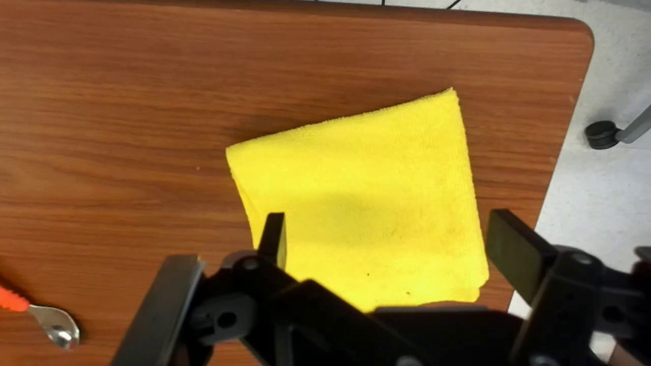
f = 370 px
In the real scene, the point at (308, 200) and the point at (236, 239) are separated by 3 inches, point to point.
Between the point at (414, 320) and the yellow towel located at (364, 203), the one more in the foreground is the point at (414, 320).
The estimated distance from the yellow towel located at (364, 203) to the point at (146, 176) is 6 inches.
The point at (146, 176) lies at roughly 10 inches from the camera.
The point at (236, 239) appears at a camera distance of 11 inches.
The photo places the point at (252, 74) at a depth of 9 inches.
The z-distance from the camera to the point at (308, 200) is 10 inches.
